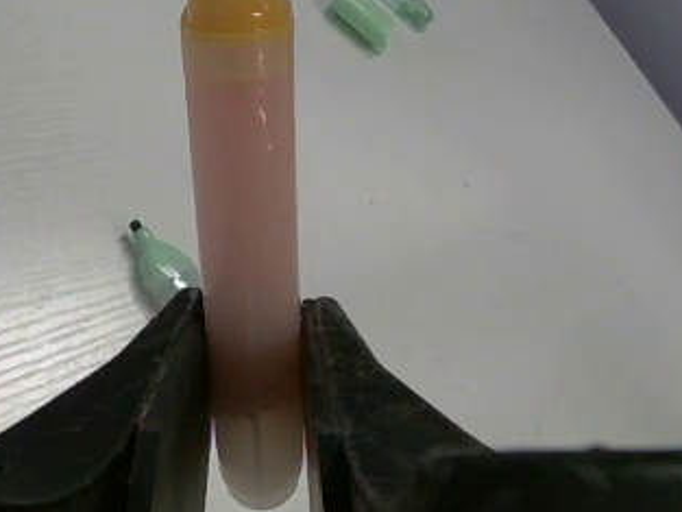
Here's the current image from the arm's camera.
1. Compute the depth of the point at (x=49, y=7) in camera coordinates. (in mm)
394 mm
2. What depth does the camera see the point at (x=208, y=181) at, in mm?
108 mm
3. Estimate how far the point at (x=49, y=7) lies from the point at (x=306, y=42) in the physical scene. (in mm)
154 mm
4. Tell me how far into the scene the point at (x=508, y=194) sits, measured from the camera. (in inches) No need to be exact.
21 in
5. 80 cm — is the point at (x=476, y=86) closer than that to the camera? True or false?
true
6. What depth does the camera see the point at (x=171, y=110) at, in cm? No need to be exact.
41 cm
